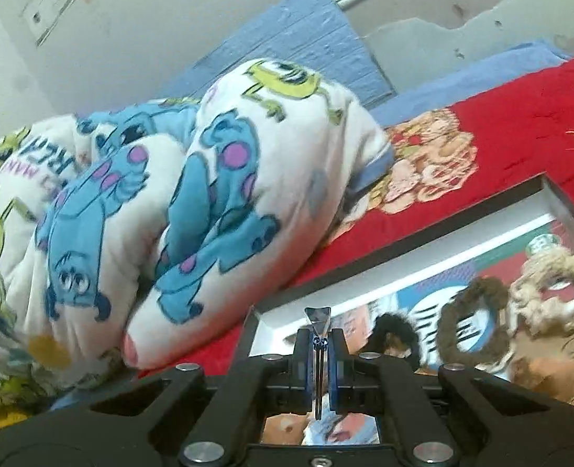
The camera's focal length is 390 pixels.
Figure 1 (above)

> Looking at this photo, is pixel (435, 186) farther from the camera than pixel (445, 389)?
yes
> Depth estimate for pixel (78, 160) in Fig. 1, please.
65.5cm
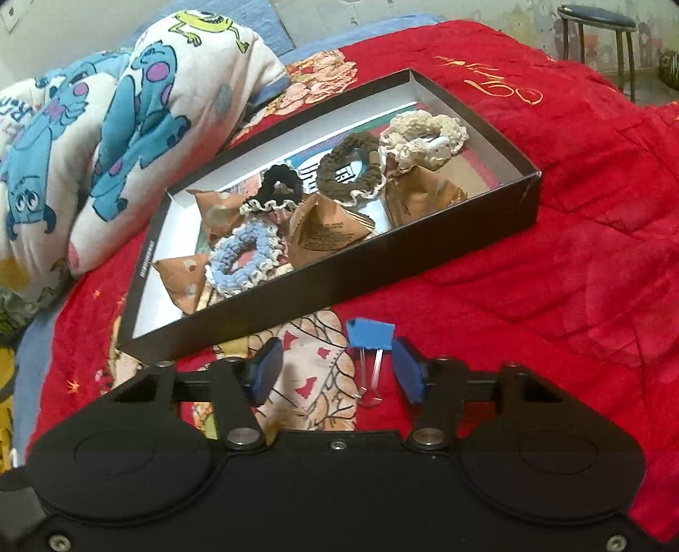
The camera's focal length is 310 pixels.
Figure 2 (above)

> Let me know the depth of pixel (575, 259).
13.7cm
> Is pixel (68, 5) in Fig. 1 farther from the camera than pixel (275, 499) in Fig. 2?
yes
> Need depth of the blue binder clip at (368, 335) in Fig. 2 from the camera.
15.9cm
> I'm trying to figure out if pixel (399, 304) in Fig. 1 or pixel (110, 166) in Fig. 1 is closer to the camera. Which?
pixel (399, 304) in Fig. 1
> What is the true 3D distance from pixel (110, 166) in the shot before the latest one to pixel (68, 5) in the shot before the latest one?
106.0cm
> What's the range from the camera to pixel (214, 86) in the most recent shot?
35.6cm
